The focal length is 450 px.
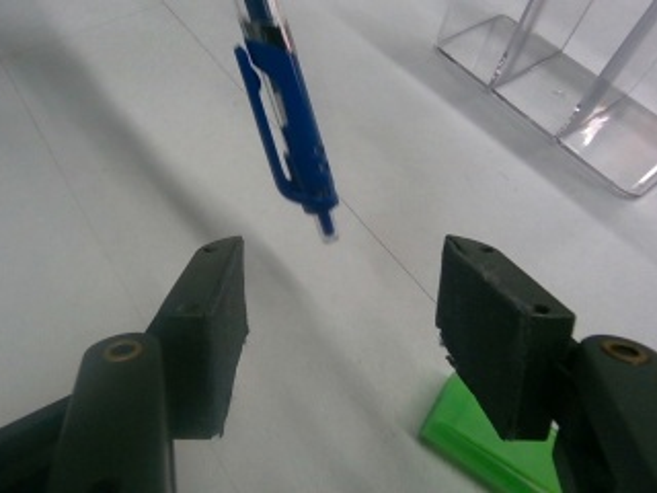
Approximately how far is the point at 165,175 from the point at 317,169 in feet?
0.320

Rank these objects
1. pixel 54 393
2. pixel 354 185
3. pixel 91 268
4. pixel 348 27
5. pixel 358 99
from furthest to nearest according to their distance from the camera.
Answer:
pixel 348 27, pixel 358 99, pixel 354 185, pixel 91 268, pixel 54 393

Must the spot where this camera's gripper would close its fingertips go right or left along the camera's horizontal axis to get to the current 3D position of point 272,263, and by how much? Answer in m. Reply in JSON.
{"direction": "left", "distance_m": 0.024}

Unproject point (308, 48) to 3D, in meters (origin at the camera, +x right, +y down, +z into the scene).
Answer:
(-0.011, -0.106, 0.238)

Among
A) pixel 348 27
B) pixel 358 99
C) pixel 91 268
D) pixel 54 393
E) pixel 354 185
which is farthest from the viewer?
pixel 348 27

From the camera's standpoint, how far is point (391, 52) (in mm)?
241

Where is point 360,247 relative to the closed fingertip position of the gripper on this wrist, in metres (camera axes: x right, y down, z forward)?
(0.010, -0.006, 0.065)

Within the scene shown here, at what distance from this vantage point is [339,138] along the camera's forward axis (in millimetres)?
207

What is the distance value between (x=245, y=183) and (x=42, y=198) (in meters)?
0.084

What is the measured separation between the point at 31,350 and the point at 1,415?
22mm

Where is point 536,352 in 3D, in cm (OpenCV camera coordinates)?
(3.2, 1.6, 7.1)

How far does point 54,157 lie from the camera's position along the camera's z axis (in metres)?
0.189

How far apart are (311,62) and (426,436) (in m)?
0.185

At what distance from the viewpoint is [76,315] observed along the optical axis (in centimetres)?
15.5

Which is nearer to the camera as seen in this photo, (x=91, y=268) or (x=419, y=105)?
(x=91, y=268)

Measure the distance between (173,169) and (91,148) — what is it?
0.040 metres

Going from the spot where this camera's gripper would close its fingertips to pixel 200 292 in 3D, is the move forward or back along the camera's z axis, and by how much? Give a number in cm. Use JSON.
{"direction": "back", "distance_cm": 3.8}

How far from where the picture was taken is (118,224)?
17.5 cm

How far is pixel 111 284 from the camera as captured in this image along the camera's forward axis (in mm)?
162

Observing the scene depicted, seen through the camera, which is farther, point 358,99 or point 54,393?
point 358,99

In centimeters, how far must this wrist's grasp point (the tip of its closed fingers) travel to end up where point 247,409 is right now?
6.3

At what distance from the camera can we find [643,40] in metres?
0.167

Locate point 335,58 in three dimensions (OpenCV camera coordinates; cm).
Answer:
(0.4, -9.9, 23.6)

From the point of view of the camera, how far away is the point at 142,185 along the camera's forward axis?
0.608 feet

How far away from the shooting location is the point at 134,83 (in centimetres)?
21.6

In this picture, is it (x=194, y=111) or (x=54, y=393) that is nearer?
(x=54, y=393)
